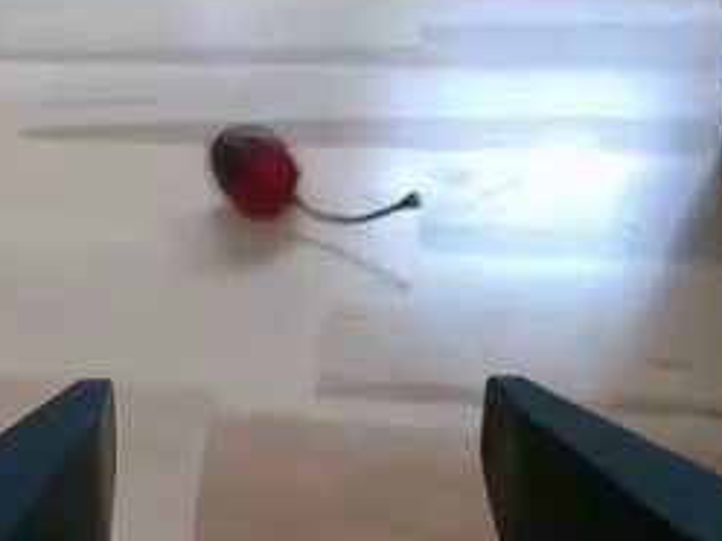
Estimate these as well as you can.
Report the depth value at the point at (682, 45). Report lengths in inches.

Approximately 12.5 in

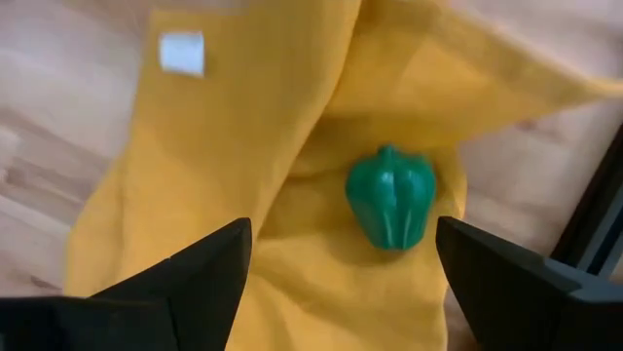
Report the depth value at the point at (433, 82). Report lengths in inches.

Approximately 5.8 in

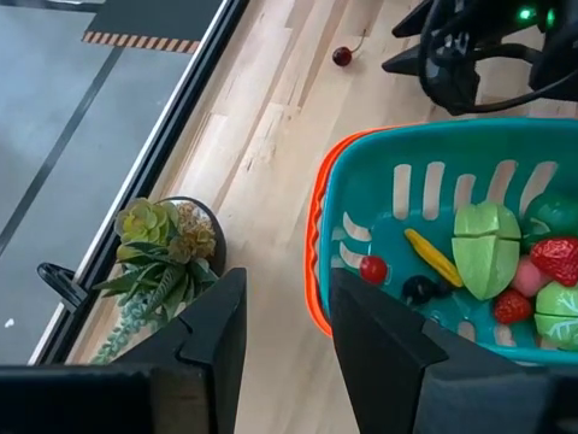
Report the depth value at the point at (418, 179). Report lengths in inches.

Approximately 13.9 in

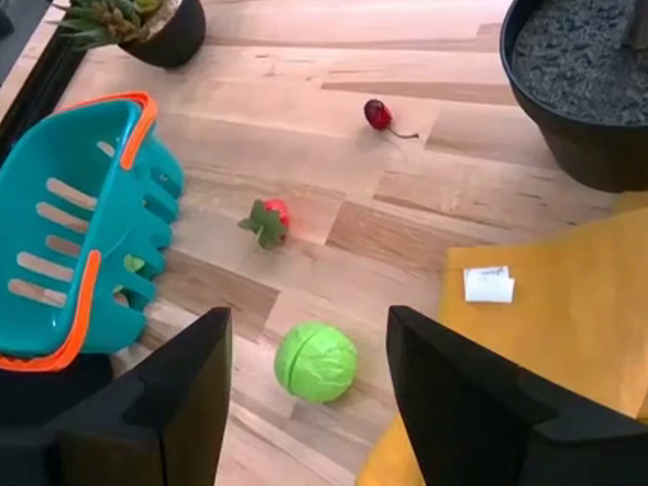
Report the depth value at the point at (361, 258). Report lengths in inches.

Approximately 14.1 in

